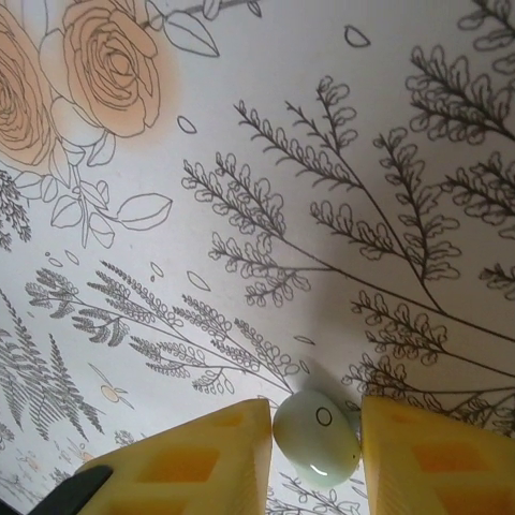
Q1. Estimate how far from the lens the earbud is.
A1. 8.8 cm

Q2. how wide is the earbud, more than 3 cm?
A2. Nope

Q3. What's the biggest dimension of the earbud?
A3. 2.2 cm

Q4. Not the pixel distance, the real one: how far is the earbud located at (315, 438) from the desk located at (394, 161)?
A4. 5.9 cm

